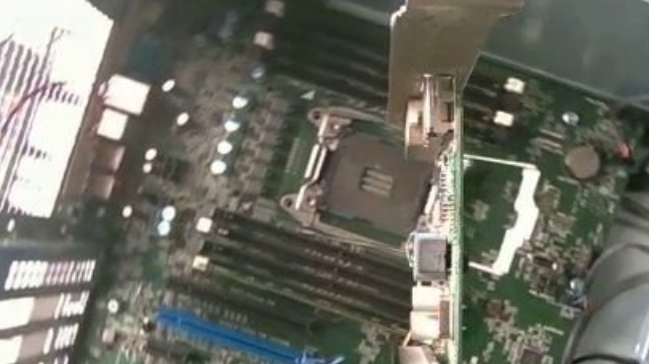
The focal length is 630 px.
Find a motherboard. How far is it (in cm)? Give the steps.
Location: (262, 230)
Edges: (109, 203), (559, 358)
Size in the image = sqrt((559 - 109)^2 + (358 - 203)^2) = 476 px
Real size ≈ 28.8 cm
Depth = focal length * real size / size in the image = 630 * 28.8 / 476 = 38.1 cm
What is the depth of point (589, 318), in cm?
36.9
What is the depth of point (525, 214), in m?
0.329
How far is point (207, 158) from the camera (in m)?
0.382
